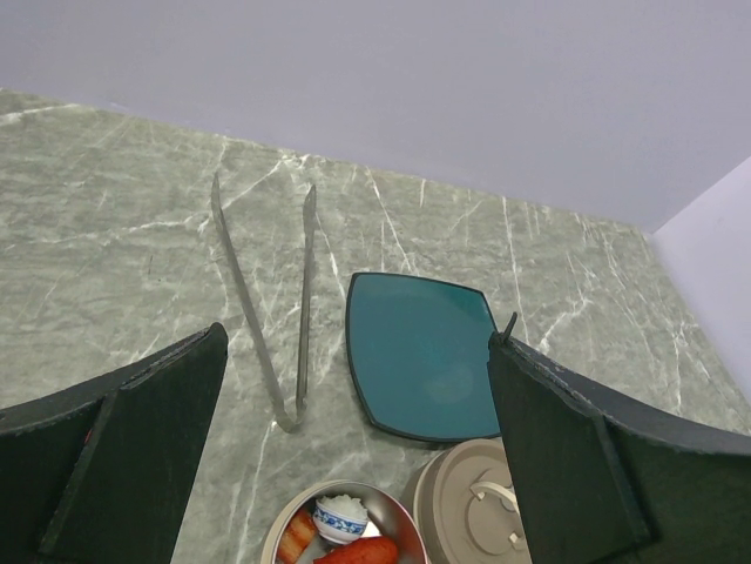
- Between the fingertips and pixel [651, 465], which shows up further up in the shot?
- the fingertips
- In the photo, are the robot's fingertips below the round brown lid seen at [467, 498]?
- no
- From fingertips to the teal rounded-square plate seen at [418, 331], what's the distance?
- 34 centimetres
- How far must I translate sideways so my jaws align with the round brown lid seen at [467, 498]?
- right: 8 centimetres
